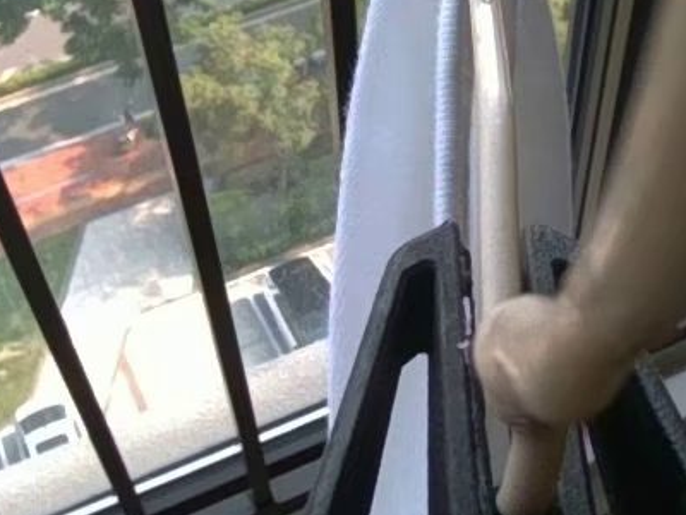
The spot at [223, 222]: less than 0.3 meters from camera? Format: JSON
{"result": false}

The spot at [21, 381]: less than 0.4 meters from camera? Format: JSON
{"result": false}

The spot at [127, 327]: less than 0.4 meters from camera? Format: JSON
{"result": false}

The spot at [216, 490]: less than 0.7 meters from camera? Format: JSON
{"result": false}

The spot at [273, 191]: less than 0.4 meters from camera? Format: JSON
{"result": false}

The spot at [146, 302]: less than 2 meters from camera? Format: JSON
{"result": true}

